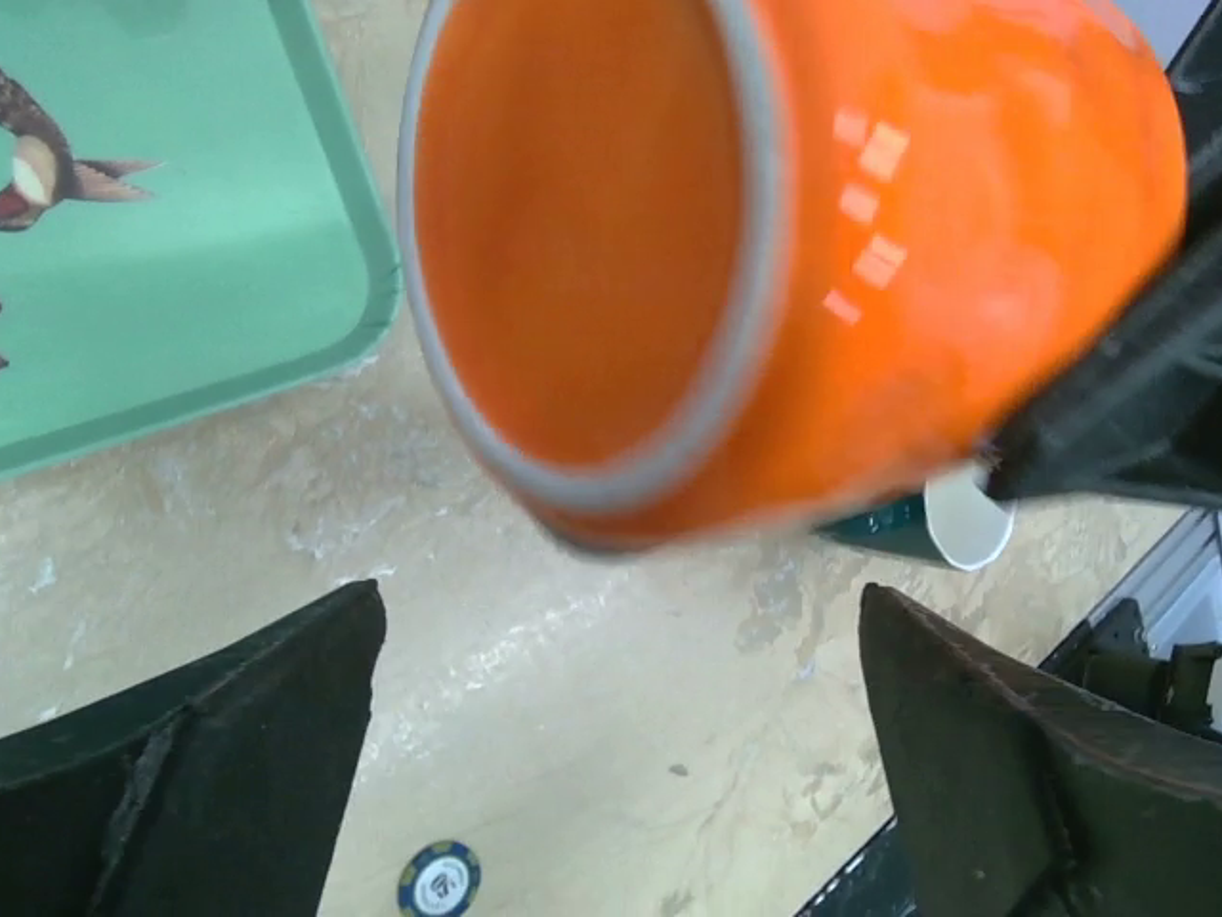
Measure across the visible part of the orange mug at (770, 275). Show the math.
Real span ~ 11.0 cm
Edges: (405, 275), (1148, 275)
Apparent span = 1148 - 405 = 743 px
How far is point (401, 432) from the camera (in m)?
0.383
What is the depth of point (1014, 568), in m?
0.670
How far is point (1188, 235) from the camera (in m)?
0.126
